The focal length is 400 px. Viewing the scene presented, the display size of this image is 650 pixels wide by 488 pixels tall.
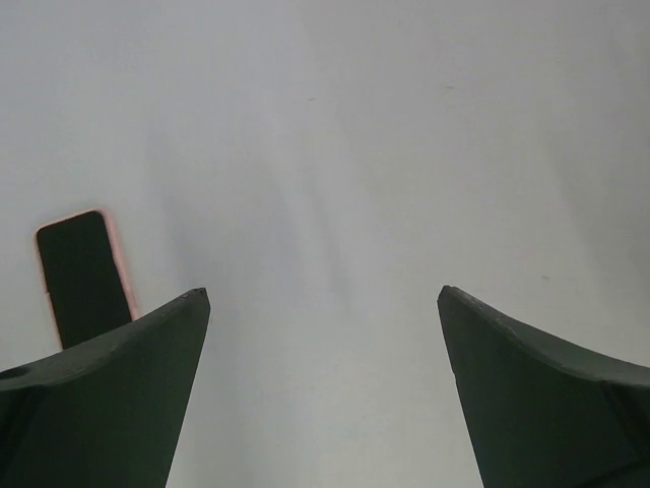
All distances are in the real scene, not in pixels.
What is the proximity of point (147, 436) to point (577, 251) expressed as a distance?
0.42m

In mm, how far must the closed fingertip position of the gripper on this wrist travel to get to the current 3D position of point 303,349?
239

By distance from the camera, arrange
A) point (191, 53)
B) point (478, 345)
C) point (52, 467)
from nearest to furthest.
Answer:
point (52, 467)
point (478, 345)
point (191, 53)

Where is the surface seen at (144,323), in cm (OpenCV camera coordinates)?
(-5.1, 2.1, 10.9)

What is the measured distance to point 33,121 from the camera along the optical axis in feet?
1.31

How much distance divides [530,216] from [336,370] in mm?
248

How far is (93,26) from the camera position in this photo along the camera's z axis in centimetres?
41.8

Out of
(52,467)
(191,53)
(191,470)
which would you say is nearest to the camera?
(52,467)

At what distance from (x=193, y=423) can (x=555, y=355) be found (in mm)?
353

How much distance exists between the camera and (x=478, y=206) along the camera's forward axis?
401mm

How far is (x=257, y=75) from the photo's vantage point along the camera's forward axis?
416 mm

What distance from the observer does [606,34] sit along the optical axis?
1.435 ft

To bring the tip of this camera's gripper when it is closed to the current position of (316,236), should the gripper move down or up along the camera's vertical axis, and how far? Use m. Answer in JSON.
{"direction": "up", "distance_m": 0.028}

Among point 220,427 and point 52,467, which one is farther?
point 220,427

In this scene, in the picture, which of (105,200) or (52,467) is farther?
(105,200)

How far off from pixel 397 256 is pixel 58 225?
329 millimetres

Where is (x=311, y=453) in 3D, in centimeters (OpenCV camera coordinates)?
(-1.6, 18.8, 35.9)

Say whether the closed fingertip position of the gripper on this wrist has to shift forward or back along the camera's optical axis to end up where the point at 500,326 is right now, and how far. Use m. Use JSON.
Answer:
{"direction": "back", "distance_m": 0.046}

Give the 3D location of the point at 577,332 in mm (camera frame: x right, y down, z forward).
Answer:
(244, 84, 385)

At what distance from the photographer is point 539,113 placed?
42.0cm

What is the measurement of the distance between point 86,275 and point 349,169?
27.2 cm

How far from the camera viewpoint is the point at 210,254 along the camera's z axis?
1.261 feet

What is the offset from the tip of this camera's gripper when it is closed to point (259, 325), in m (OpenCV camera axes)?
(-0.063, 0.056, 0.226)

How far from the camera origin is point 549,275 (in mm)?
393

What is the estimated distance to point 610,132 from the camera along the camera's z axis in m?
0.42

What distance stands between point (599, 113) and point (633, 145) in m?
0.05
